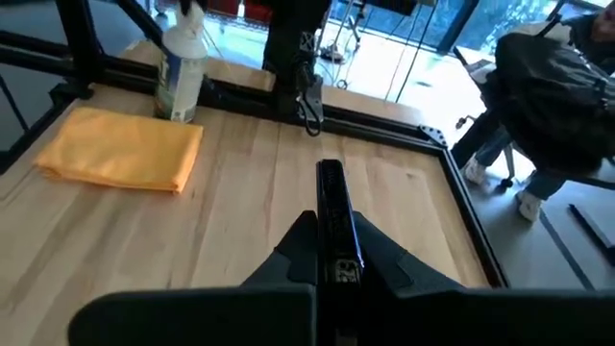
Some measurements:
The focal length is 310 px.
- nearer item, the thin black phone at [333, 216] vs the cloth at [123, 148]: the thin black phone
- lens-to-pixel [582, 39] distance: 1179mm
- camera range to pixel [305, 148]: 610mm
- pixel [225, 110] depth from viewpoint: 623mm
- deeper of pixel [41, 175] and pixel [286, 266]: pixel [41, 175]
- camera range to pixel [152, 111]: 568mm
